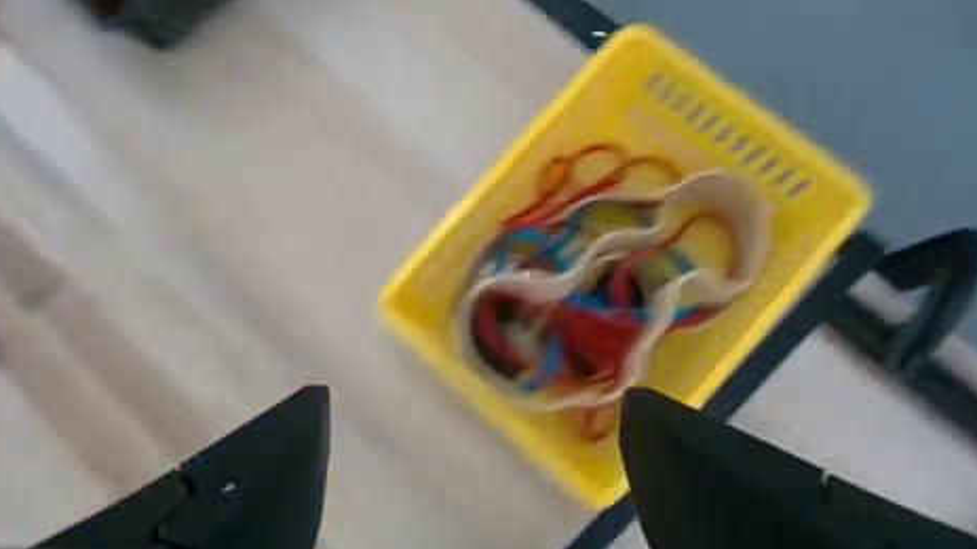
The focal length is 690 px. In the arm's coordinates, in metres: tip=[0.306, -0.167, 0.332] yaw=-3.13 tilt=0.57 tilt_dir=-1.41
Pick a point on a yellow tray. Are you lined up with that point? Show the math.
Yellow tray: pixel (648, 102)
Where the gripper would land: (478, 430)
Offset right in the image ≈ 0.072 m
Offset up in the image ≈ 0.130 m
Image right, in the arm's axes = (cos(yaw), sin(yaw)) = (cos(-3.13), sin(-3.13)) = (-1.000, -0.012)
Image up, in the arm's axes = (-sin(yaw), cos(yaw)) = (0.012, -1.000)
Move = offset right × image right + offset up × image up = 0.072 × (-1.000, -0.012) + 0.130 × (0.012, -1.000) = (-0.070, -0.131) m
Goal = tip + move = (0.306, -0.167) + (-0.070, -0.131) = (0.236, -0.298) m
Length of the move = √((-0.070)² + (-0.131)²) = 0.149 m
Lined up (within 0.02 m)? 0.149 ≥ 0.02, so no
